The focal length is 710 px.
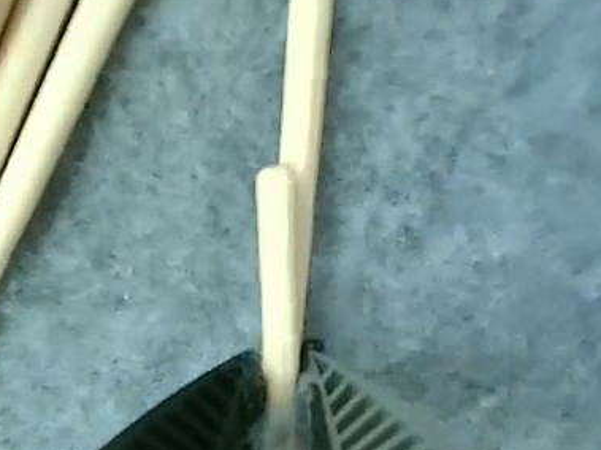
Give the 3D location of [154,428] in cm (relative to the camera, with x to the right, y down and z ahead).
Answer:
(-2.1, 2.9, 10.2)

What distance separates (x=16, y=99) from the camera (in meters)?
0.101

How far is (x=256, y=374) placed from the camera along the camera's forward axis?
11.9 cm

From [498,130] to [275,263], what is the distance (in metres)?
0.039

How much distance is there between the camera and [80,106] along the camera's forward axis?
102 mm

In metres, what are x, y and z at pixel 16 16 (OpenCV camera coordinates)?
(-0.038, -0.028, 0.097)

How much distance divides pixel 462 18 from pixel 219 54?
34mm

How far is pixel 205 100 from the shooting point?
105 mm

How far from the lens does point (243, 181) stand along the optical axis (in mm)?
110

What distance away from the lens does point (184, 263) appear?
11.7cm

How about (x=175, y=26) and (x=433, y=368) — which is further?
(x=433, y=368)

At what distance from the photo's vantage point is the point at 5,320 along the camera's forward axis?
122mm

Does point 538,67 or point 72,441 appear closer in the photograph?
point 538,67

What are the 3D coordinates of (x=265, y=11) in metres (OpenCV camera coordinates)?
(-0.005, -0.029, 0.099)

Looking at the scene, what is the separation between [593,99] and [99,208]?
76 millimetres

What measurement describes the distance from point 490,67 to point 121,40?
0.170 feet

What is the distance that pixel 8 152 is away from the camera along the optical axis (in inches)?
4.16

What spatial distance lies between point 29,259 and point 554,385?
0.305 feet

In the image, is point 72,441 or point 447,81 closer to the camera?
point 447,81

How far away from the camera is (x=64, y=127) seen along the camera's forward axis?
0.103 m
